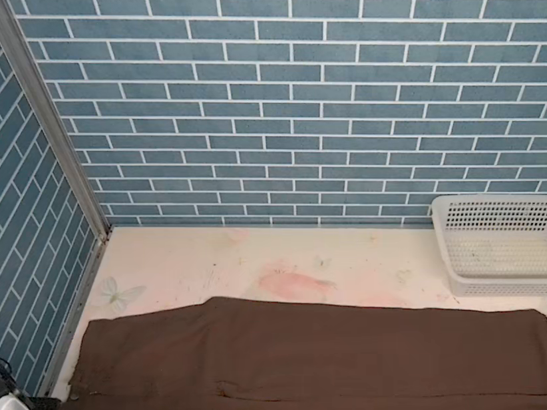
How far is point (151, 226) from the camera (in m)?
1.26
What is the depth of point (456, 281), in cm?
101.9
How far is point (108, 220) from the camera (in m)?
1.25
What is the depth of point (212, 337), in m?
1.00
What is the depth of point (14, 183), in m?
0.91
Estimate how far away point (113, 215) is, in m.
1.25
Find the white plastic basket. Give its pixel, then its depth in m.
(490, 245), 1.200 m
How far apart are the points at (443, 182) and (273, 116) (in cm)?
43.2
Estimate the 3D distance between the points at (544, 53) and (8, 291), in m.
1.09
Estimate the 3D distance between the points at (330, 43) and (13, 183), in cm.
64.4
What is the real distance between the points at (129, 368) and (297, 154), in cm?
57.6
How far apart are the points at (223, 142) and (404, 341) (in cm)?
58.1
